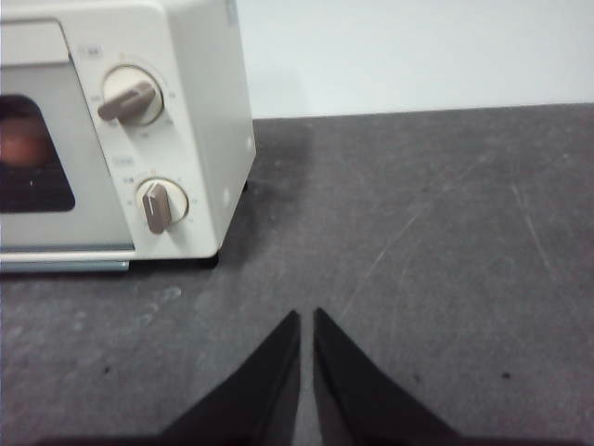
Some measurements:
(1) is the point at 101,121 nearer to camera compared to the point at 448,203
Answer yes or no.
Solution: Yes.
(2) What's the depth to the point at 515,296? [centimeters]
Solution: About 30.9 centimeters.
(3) As seen in the photo, which lies farther from the camera: the point at 135,80 or the point at 407,163?
Solution: The point at 407,163.
